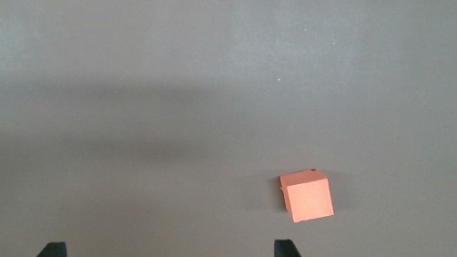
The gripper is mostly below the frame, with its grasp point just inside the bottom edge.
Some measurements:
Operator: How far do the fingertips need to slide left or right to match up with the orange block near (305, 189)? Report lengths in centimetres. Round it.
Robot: 18 cm right
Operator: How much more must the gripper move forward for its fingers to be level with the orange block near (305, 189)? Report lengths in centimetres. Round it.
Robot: about 35 cm
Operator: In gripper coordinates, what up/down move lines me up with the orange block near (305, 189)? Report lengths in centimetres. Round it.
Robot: 9 cm down
